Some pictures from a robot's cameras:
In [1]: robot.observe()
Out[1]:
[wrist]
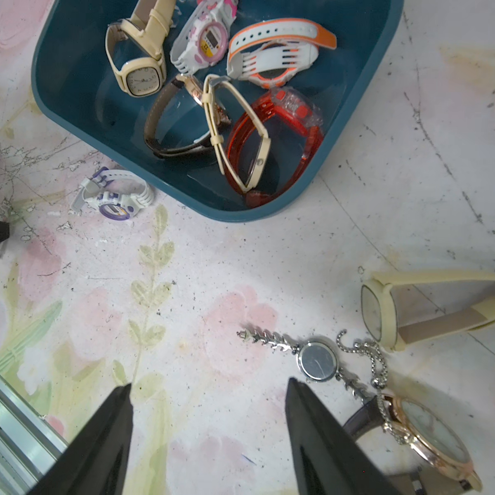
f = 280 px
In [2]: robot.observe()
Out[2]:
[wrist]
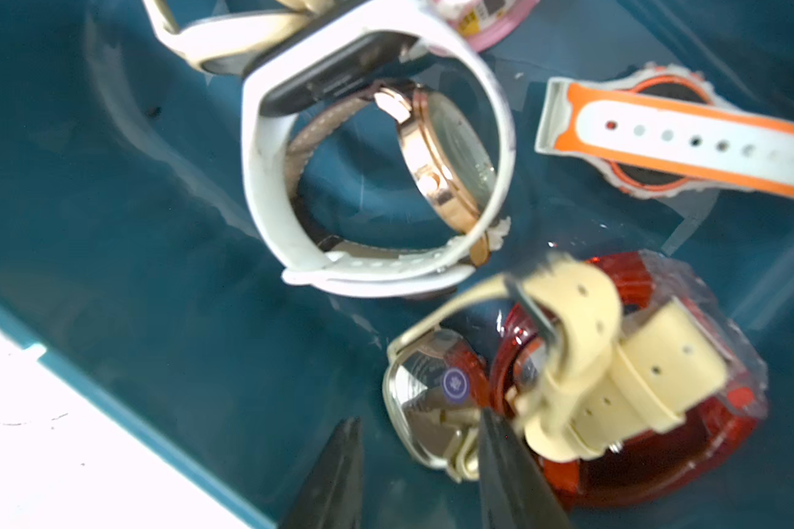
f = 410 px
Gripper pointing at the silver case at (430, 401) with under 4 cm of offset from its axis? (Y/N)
Y
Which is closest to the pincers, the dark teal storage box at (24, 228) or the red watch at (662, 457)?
the red watch
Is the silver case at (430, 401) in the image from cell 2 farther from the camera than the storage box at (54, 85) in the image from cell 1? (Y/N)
N
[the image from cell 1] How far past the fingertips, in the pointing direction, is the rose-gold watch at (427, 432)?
2.9 cm
